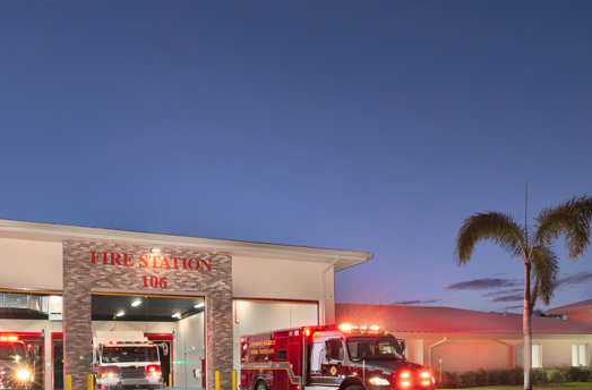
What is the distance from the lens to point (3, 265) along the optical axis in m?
15.9

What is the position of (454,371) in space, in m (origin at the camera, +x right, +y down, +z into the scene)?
(7.04, 8.24, 27.44)

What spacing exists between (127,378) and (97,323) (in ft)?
35.7

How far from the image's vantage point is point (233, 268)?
2007 cm

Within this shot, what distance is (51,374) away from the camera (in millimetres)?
21907

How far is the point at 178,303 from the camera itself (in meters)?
24.1

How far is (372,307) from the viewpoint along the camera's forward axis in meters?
29.8

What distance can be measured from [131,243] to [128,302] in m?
6.09

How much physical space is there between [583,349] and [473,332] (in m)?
8.27

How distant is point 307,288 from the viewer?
21340 mm

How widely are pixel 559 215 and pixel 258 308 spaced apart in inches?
503

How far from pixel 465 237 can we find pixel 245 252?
278 inches

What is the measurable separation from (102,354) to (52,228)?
5489 mm

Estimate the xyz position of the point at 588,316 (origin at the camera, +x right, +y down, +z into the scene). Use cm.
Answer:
(1687, 748, 3693)

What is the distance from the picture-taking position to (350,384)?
15387mm

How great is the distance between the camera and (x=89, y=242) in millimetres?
17371

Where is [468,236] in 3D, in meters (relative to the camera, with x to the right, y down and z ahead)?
(4.97, 1.36, 18.36)

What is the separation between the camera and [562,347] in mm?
31200
